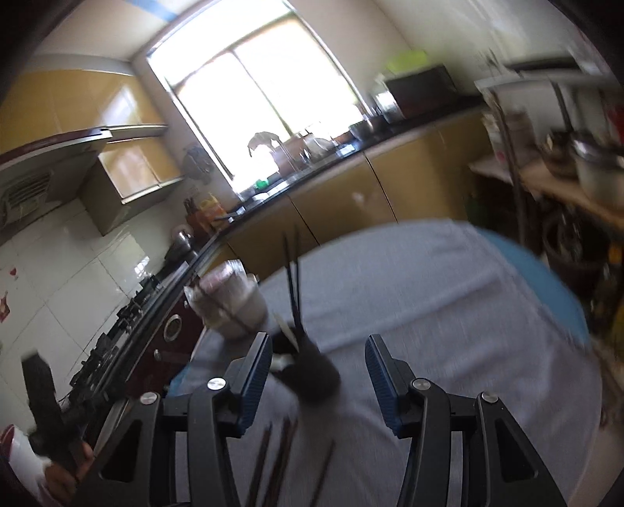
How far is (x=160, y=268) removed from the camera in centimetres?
136.2

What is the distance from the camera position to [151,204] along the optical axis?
141.3 cm

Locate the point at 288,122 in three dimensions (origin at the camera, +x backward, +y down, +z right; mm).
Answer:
(-1449, -1085, -201)

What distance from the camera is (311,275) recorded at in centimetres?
63.4

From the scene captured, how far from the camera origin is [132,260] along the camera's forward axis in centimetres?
115.9

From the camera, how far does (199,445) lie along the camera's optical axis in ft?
0.158

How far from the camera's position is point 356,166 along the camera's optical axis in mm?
1040

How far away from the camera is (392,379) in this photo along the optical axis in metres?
0.080

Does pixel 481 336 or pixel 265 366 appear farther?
pixel 481 336

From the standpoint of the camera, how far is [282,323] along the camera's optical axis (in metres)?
0.328

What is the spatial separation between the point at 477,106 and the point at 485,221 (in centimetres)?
66.4

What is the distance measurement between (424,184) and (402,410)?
1232 millimetres

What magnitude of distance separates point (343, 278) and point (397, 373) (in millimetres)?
460

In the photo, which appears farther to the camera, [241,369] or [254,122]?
[254,122]

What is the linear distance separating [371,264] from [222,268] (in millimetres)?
360

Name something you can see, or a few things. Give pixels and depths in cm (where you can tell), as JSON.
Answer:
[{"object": "upright chopsticks", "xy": [293, 285]}, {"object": "holder", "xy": [312, 374], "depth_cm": 28.9}]

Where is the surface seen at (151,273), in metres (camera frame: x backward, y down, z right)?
(-1.278, -0.013, -1.055)

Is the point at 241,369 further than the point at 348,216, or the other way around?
the point at 348,216
